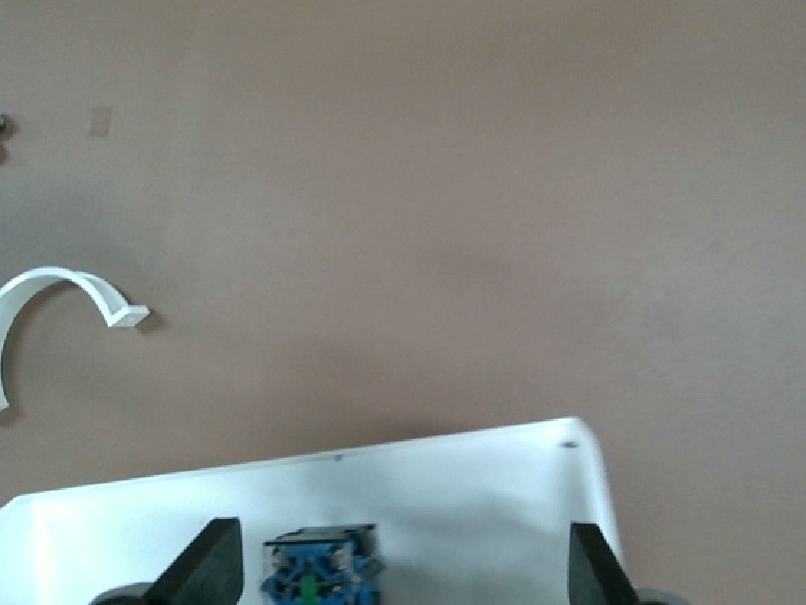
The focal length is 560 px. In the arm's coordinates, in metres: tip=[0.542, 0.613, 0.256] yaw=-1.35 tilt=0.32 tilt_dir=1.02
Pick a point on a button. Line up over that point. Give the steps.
Button: at (323, 588)
Where the gripper would land: (449, 498)
Gap right in the image ≈ -0.039 m
Gap up in the image ≈ -0.026 m
Image right, in the arm's axes = (cos(yaw), sin(yaw)) = (cos(-1.35), sin(-1.35)) = (0.219, -0.976)
Image up, in the arm's axes = (-sin(yaw), cos(yaw)) = (0.976, 0.219)
Move = gap right × image right + gap up × image up = -0.039 × (0.219, -0.976) + (-0.026) × (0.976, 0.219) = (-0.034, 0.032) m
Goal = tip + move = (0.542, 0.613) + (-0.034, 0.032) = (0.508, 0.645) m
Length of the move = √((-0.034)² + 0.032²) = 0.047 m
Lined up already (within 0.02 m)? 0.047 ≥ 0.02, so no
